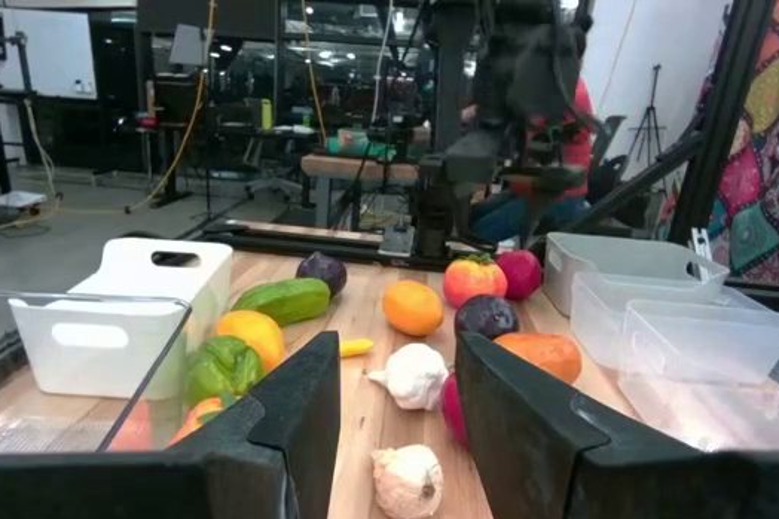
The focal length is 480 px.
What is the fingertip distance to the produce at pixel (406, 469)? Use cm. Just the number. 21.4
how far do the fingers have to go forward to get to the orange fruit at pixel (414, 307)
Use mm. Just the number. 385
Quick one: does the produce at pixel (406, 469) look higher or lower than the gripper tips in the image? lower
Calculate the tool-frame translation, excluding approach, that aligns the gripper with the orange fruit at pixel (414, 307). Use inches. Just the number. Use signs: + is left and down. -2.1, 6.2
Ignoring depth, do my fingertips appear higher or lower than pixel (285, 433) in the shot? higher
